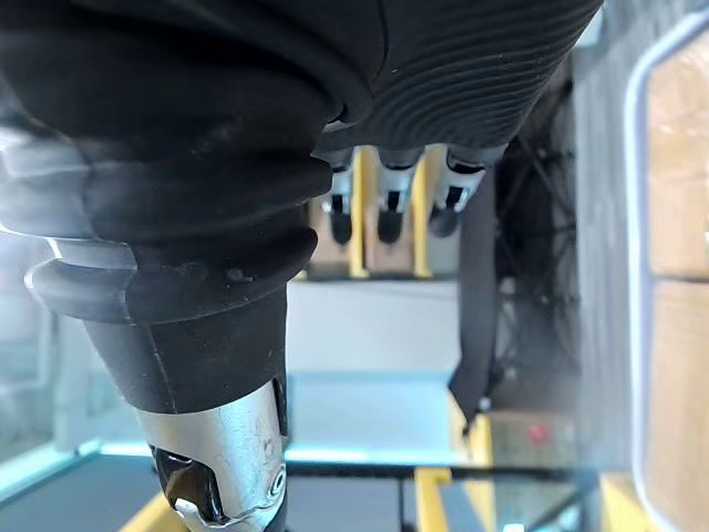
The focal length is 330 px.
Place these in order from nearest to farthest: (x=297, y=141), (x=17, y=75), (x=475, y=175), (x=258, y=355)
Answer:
(x=17, y=75) → (x=297, y=141) → (x=258, y=355) → (x=475, y=175)

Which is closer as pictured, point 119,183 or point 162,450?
point 119,183

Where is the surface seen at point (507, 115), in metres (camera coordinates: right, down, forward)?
(0.041, -0.041, 0.085)

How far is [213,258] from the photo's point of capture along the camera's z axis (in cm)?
6.4

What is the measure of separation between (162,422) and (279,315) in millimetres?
37

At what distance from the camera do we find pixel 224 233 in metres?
0.063

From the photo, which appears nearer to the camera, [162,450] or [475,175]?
[162,450]

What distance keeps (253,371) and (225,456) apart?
25mm

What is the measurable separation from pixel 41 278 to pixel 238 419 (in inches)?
2.04

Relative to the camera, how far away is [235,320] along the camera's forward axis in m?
0.075

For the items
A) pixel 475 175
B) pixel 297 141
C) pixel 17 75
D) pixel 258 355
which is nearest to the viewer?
pixel 17 75

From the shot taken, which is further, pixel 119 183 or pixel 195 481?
pixel 195 481

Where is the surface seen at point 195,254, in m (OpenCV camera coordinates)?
(-0.028, -0.005, 0.063)

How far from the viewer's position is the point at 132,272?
0.060 m

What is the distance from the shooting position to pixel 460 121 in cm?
8.3

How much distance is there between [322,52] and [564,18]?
4.6 centimetres

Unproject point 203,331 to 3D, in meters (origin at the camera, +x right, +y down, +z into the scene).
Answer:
(-0.031, 0.011, 0.072)

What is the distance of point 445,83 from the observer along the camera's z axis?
2.72 inches

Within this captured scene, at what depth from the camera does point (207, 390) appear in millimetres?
79

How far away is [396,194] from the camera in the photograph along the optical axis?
14.5 cm

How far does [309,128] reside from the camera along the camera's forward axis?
0.198 feet

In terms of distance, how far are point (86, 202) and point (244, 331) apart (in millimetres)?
39

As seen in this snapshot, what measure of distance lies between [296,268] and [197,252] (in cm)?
2.1
